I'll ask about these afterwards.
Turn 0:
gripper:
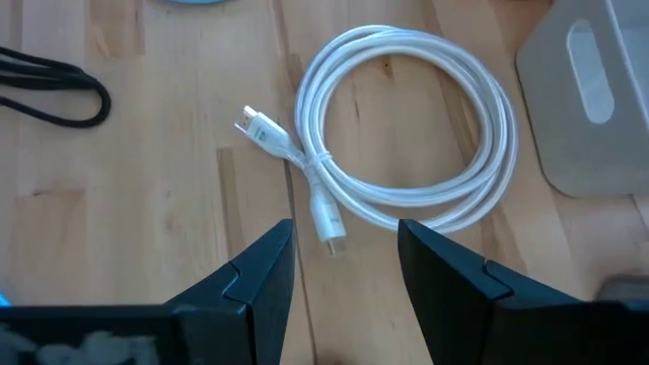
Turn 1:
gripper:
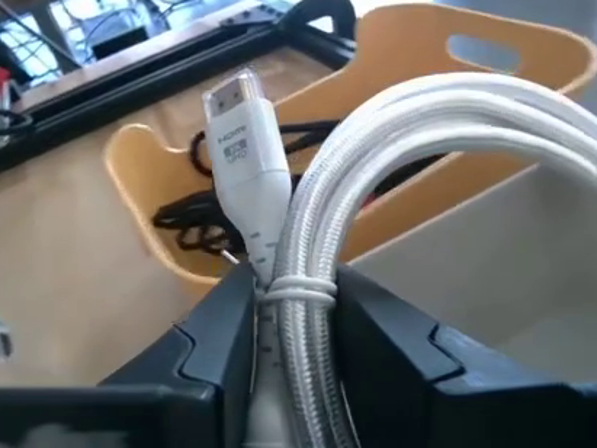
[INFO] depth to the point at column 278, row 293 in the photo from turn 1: 9.4 centimetres
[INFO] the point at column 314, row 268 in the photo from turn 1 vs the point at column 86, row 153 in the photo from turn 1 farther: The point at column 86, row 153 in the photo from turn 1
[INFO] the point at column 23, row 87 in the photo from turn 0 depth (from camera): 22.5 centimetres
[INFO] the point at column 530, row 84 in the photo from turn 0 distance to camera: 22.5 centimetres
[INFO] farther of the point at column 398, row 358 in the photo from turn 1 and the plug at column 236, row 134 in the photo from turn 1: The plug at column 236, row 134 in the photo from turn 1
